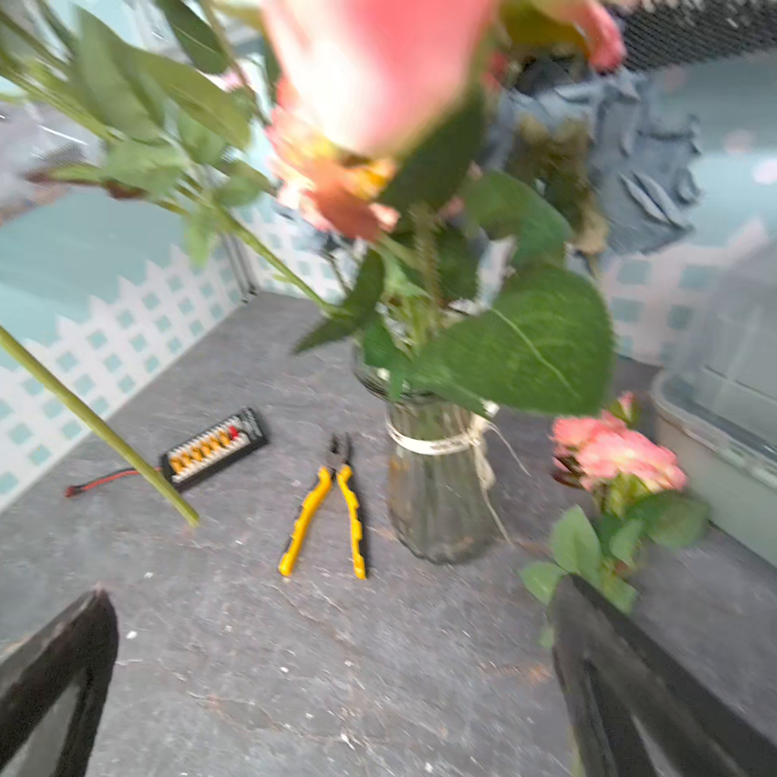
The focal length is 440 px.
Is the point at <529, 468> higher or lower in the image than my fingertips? Higher.
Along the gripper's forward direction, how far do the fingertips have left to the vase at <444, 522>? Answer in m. 0.222m.
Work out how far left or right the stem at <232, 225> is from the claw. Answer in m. 0.058m left.
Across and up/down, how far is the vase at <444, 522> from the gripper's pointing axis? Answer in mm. 102mm right / 185mm down.
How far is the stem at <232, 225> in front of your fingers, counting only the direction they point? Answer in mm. 212mm.
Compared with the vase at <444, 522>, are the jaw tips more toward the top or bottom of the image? Bottom.
